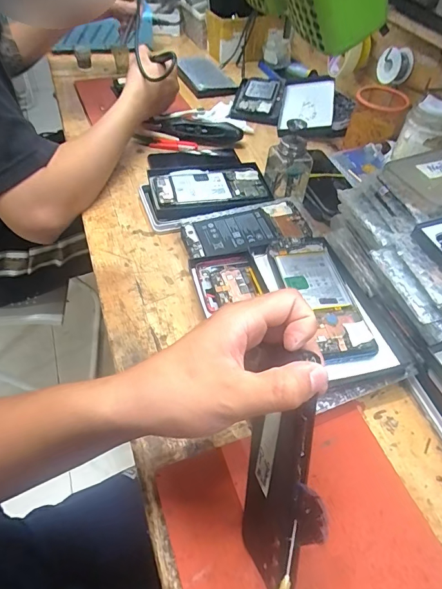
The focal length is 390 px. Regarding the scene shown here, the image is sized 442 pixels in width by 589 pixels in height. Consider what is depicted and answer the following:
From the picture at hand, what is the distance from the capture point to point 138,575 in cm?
46.3

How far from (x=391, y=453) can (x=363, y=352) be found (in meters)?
0.097

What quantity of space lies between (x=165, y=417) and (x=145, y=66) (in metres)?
0.573

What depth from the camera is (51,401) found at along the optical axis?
253 mm

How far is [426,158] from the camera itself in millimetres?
411

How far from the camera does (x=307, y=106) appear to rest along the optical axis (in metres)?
0.727

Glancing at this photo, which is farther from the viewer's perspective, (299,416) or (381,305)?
(381,305)

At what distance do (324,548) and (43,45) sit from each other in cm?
90.0

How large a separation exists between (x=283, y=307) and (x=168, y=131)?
52.9 centimetres

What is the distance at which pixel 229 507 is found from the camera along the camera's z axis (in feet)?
1.037

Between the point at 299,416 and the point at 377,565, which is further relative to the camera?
the point at 377,565

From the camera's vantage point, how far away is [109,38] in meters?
0.841

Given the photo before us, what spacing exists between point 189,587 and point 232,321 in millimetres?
203

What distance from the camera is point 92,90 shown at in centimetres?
80.8

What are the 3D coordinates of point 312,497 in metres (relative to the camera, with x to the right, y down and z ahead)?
(0.054, 0.120, 0.227)

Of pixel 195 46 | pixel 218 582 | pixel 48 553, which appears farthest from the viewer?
pixel 195 46

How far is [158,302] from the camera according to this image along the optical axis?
45.4 cm

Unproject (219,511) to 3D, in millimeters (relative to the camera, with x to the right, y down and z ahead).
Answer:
(-1, 177, 314)

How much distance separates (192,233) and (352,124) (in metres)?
0.380

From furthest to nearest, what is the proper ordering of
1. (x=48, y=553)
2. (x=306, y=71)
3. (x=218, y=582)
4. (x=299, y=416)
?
(x=306, y=71)
(x=48, y=553)
(x=218, y=582)
(x=299, y=416)

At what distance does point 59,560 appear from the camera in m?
0.423

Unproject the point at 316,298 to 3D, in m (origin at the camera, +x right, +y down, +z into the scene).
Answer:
(0.101, 0.004, 0.409)

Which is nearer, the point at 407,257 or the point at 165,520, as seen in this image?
the point at 165,520
